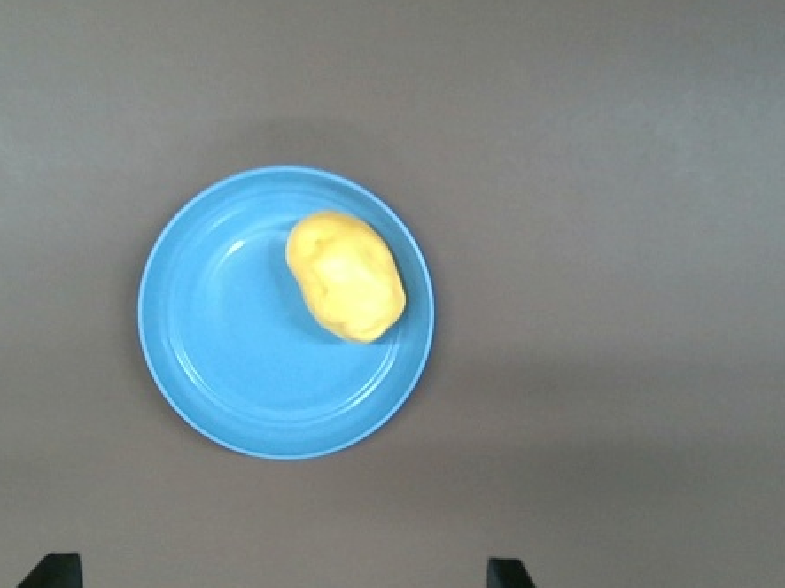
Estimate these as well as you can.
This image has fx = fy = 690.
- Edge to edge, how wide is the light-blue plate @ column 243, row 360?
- About 19.6 cm across.
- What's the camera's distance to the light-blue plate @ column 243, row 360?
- 47.2 cm, roughly.
